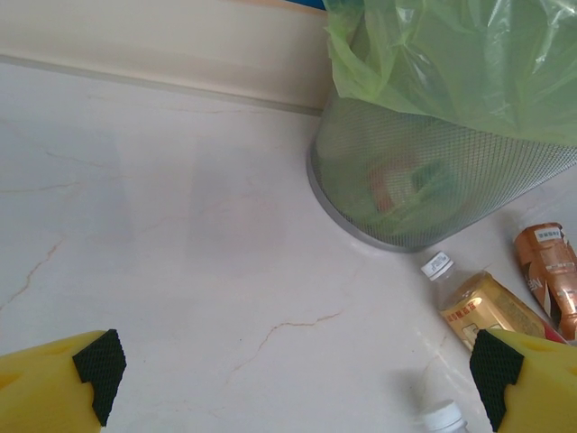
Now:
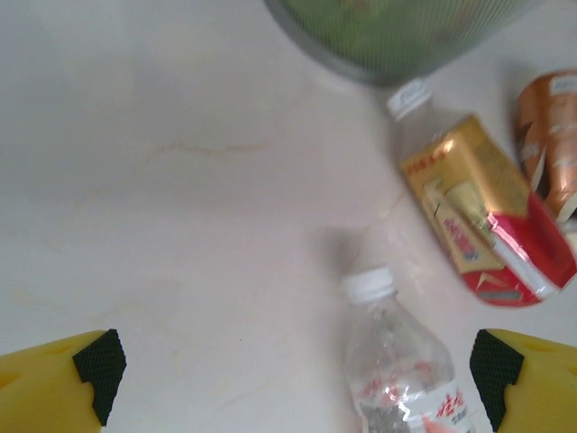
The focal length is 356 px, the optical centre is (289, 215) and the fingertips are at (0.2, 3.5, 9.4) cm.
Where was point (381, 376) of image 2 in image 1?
out of view
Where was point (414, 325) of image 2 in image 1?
out of view
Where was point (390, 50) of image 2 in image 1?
[418, 235]
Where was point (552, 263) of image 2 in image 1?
out of view
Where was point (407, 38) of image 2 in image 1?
[430, 228]
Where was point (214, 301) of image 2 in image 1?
out of view
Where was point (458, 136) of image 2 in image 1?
[481, 293]
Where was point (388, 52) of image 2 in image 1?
[416, 236]
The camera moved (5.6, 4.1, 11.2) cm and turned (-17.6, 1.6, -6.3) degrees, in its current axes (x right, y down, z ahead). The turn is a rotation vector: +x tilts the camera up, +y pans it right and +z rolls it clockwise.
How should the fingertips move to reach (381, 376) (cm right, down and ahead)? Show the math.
Match in image 1: out of view, so can't triangulate
Depth by eye ≈ 20.1 cm
Right of the camera ≈ 5.3 cm
Down from the camera ≈ 9.2 cm
Offset = (right, down, depth) - fingertips = (5.3, 9.2, 20.1) - (0.2, 3.5, 9.4) = (5.1, 5.7, 10.7) cm
Would the fingertips close on that exact spot? no
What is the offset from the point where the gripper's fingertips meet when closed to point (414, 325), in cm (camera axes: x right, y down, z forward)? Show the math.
Match in image 1: out of view, so can't triangulate
Depth by eye ≈ 22.6 cm
Right of the camera = (x - centre x) × depth / focal length = (414 - 289) × 22.6 / 356 = 7.9 cm
Down from the camera = (y - centre y) × depth / focal length = (325 - 215) × 22.6 / 356 = 7.0 cm
Offset = (right, down, depth) - fingertips = (7.9, 7.0, 22.6) - (0.2, 3.5, 9.4) = (7.7, 3.5, 13.2) cm
Would the fingertips close on that exact spot? no
